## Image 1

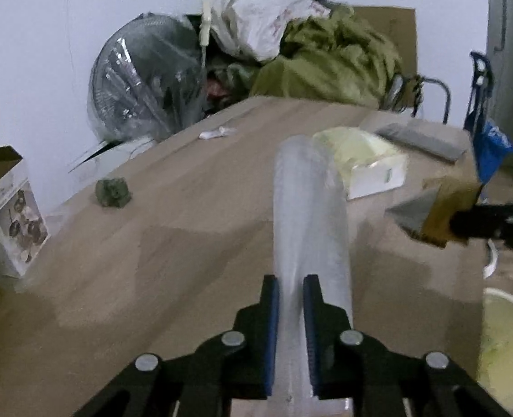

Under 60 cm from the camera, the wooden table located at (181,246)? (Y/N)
Y
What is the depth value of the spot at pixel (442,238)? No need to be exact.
17 cm
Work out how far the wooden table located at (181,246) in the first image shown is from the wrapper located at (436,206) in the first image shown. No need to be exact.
25 cm
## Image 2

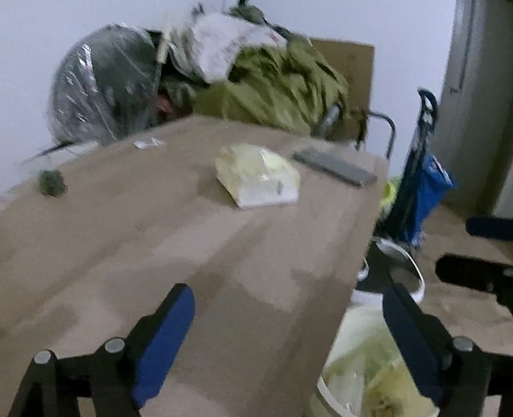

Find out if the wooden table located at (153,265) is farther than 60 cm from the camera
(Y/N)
N
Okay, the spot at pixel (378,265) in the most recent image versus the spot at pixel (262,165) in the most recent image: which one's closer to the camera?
the spot at pixel (262,165) in the most recent image
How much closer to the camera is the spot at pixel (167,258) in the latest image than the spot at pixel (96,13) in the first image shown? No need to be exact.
25 cm
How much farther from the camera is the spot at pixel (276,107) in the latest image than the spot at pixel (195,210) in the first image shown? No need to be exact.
43 cm
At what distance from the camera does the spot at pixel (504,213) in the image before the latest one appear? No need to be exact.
13 cm
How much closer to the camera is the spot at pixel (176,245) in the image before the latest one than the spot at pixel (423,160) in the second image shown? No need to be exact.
82 cm
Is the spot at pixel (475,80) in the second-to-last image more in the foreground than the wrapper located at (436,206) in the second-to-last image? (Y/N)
N
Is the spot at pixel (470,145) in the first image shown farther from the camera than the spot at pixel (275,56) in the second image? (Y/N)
N
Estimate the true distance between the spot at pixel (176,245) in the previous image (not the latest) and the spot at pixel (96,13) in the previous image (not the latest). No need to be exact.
72 cm
